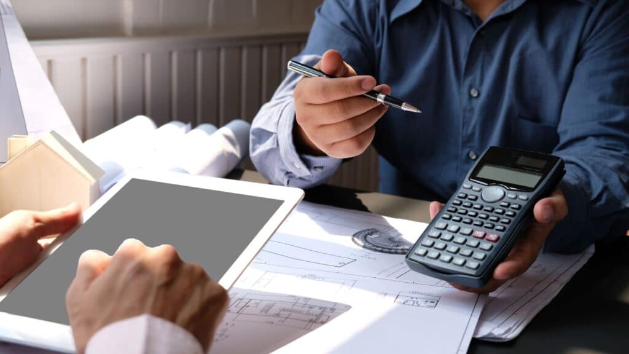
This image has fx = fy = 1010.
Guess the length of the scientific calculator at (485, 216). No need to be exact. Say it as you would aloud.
one hundred fifty-three millimetres
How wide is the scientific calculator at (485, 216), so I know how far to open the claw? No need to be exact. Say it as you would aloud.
seventy-one millimetres
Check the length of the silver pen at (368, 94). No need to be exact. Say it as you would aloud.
one hundred forty-one millimetres
